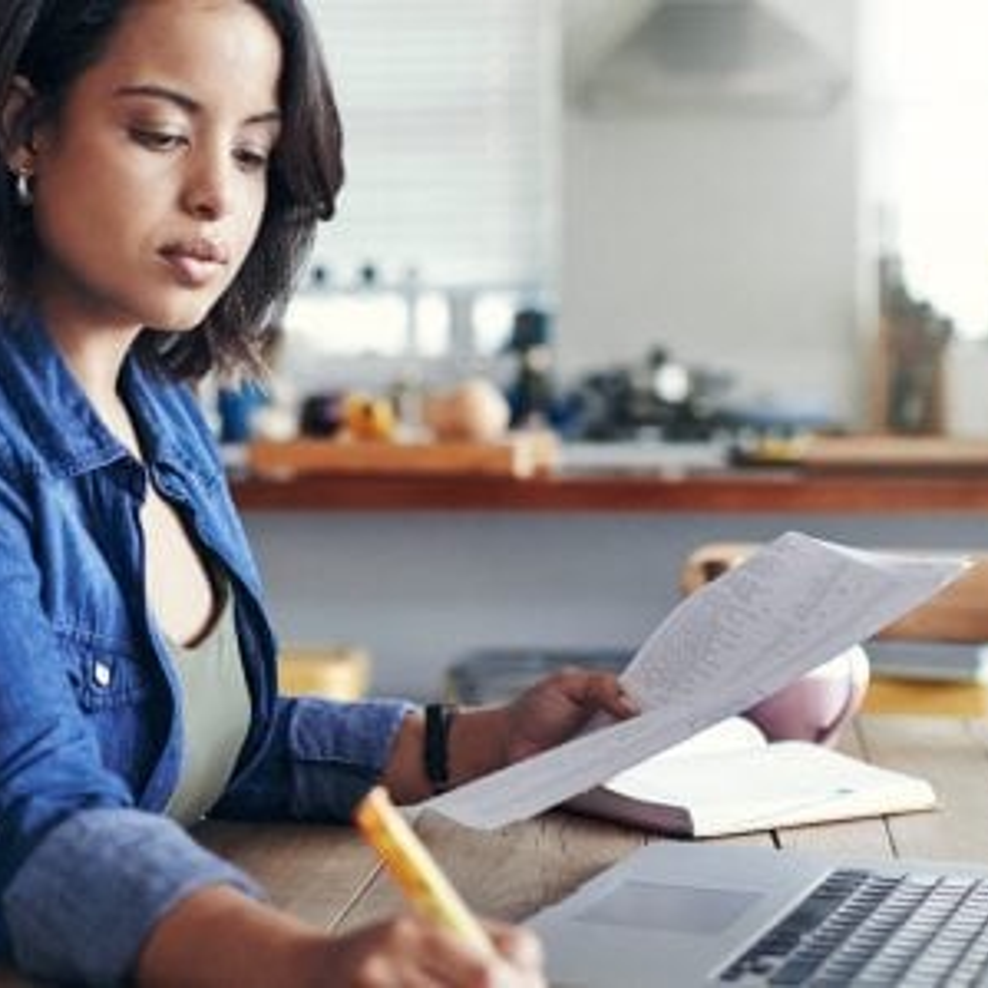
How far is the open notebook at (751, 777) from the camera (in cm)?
144.8
